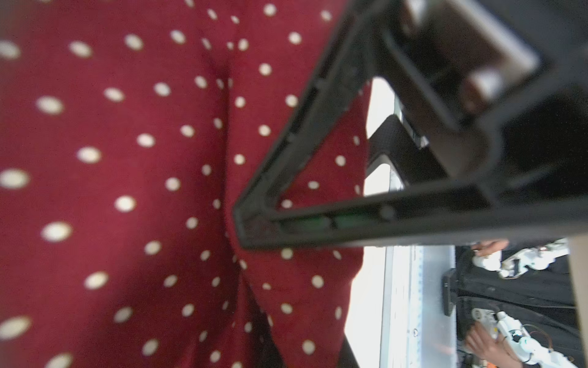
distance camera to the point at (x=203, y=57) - 61 mm.
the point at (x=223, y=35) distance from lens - 65 mm.
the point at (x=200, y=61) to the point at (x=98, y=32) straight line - 21 mm.
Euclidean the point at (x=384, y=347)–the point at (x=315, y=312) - 202 mm.
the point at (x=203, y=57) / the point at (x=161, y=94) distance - 18 mm.
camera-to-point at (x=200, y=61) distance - 60 mm.
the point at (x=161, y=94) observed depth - 53 mm.
